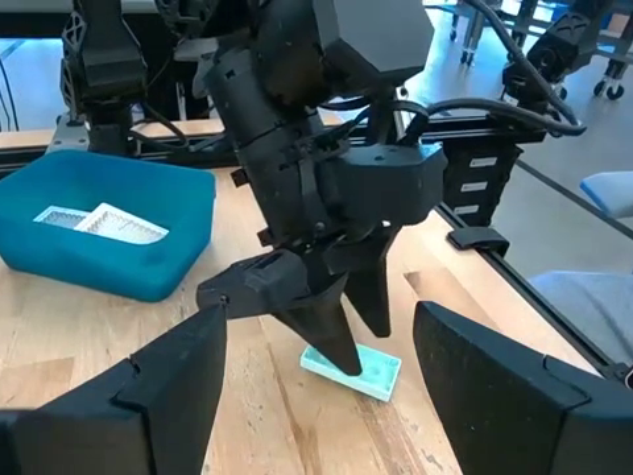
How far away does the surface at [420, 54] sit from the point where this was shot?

0.198 meters

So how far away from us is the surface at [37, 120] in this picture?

2.365 meters

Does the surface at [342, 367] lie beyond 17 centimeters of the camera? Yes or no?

yes

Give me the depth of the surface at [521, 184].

2.424 meters

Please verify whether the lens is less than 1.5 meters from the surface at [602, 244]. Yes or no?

no

